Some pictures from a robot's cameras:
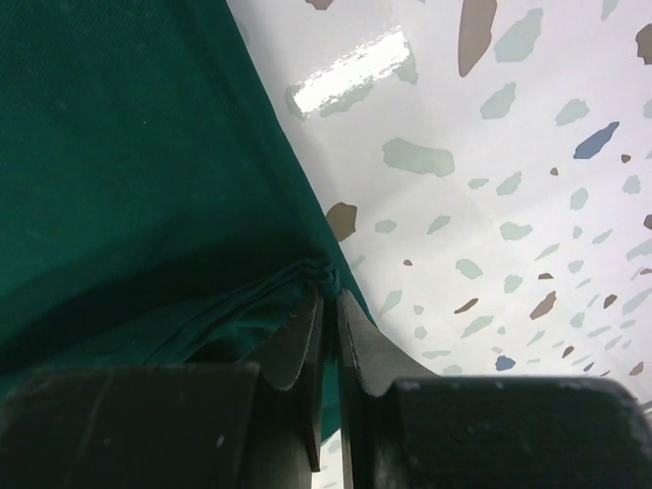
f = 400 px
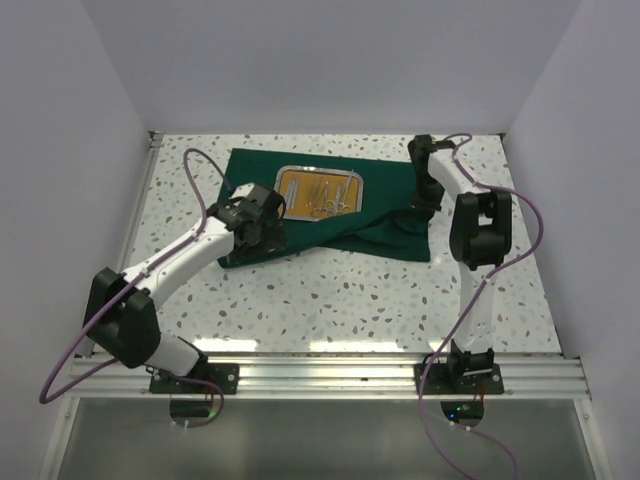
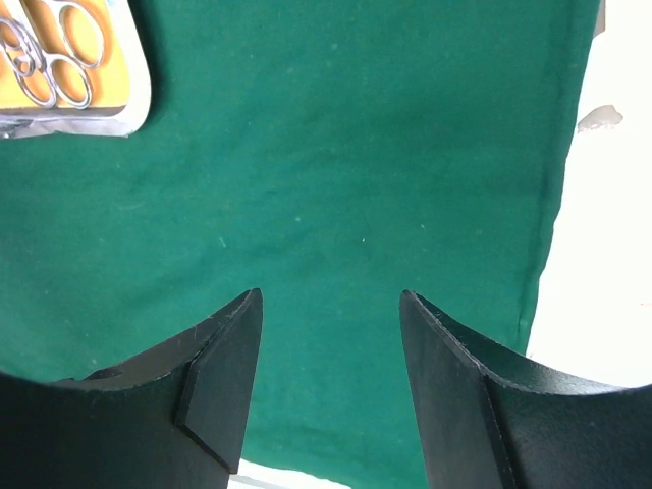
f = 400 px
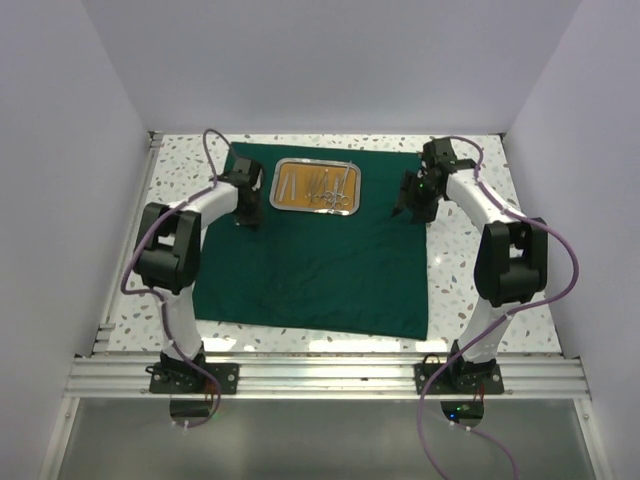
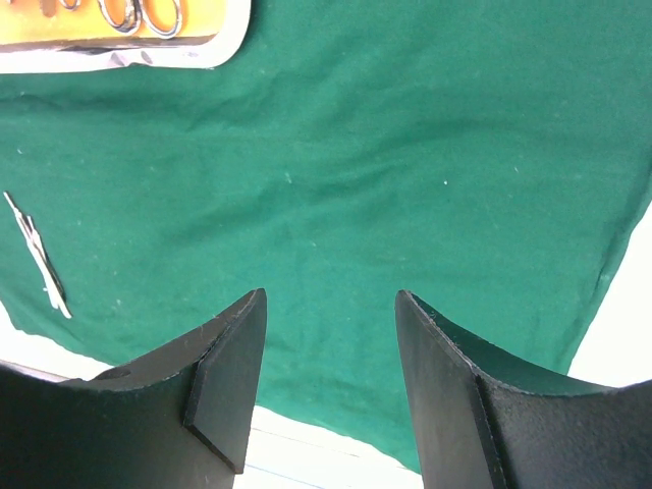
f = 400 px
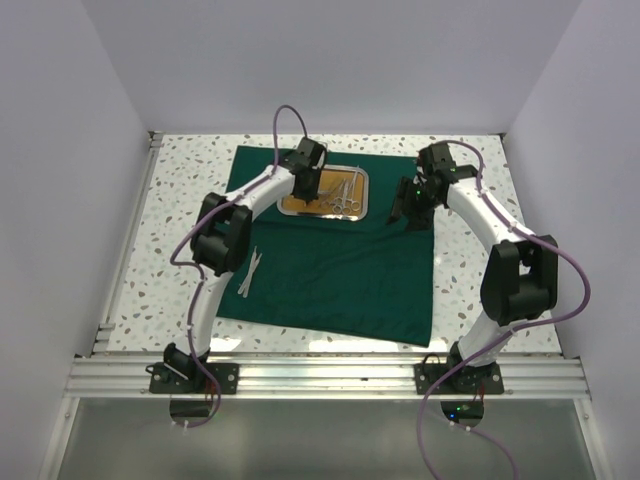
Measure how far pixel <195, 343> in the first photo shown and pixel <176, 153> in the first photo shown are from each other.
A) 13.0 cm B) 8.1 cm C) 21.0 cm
B
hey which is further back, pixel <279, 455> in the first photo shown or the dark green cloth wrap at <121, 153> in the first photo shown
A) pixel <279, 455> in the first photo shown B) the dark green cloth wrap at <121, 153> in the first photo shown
B
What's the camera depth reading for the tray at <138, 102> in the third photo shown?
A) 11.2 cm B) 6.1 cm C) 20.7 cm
C
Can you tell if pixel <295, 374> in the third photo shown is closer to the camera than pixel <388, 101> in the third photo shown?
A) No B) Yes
A
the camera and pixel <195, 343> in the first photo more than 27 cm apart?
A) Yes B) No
B
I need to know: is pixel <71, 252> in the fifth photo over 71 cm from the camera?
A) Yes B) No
B
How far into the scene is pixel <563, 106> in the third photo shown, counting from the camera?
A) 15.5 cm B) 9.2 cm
A
